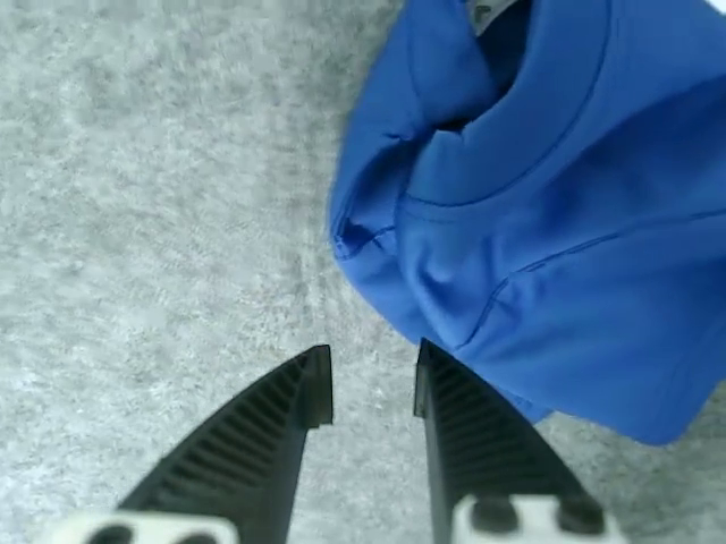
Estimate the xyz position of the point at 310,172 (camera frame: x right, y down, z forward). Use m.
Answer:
(-0.017, -0.033, 0.168)

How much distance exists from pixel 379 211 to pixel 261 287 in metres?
0.050

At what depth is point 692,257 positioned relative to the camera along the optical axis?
17.4 centimetres

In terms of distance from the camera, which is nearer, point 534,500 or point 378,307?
point 534,500

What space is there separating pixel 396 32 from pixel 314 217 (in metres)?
0.062

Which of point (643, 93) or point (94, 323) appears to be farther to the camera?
point (94, 323)

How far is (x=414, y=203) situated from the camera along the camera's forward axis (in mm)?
163

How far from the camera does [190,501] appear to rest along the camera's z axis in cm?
8.1

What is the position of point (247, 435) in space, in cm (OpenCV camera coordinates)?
(-2.1, 3.1, 9.7)

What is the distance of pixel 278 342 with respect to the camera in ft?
0.623

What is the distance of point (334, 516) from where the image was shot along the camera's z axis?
0.219m

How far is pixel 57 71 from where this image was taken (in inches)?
6.22

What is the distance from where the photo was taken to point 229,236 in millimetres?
176

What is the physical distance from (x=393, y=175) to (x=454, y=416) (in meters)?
0.087

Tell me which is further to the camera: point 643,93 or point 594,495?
point 594,495

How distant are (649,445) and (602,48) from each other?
153 mm

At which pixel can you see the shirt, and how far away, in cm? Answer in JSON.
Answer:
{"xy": [545, 227], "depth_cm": 16.8}

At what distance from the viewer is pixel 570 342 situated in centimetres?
18.4
